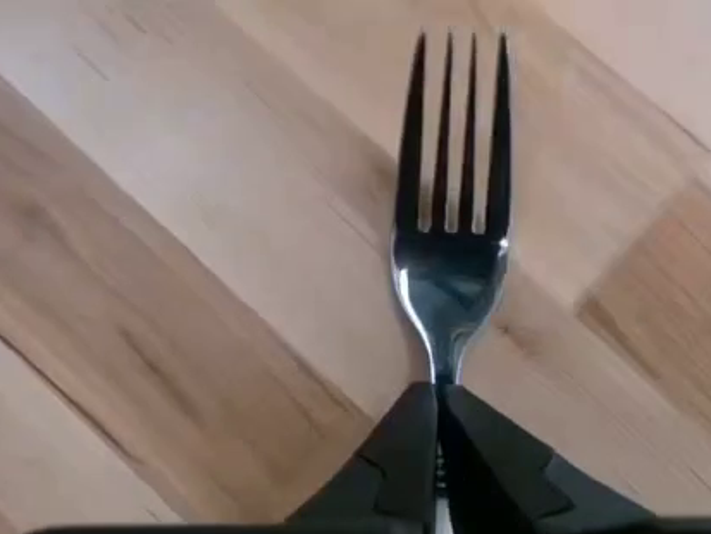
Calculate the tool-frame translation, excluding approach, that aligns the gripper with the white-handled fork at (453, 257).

0.2 cm to the right / 2.5 cm up.

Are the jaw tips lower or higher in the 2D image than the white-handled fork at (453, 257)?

Lower.

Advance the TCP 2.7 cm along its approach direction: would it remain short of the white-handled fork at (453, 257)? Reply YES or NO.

NO.

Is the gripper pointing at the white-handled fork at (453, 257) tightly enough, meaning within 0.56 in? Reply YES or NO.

NO.

